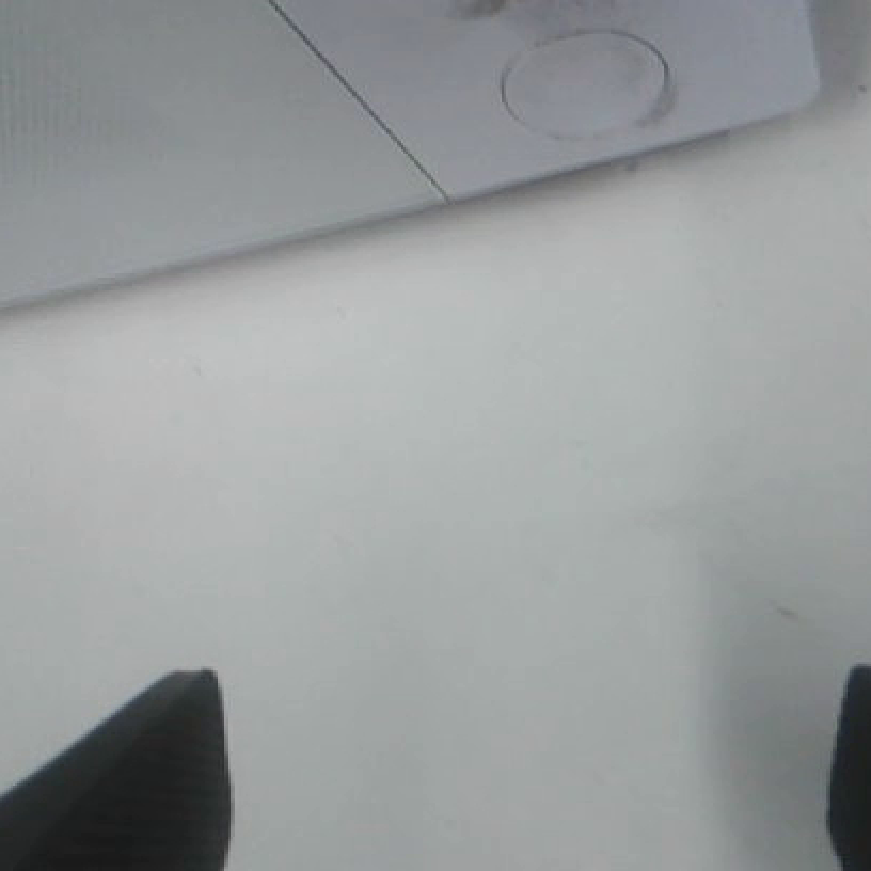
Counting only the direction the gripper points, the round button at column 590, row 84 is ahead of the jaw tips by 141 millimetres.
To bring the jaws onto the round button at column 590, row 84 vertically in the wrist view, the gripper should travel 68 millimetres up.
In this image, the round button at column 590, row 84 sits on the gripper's right.
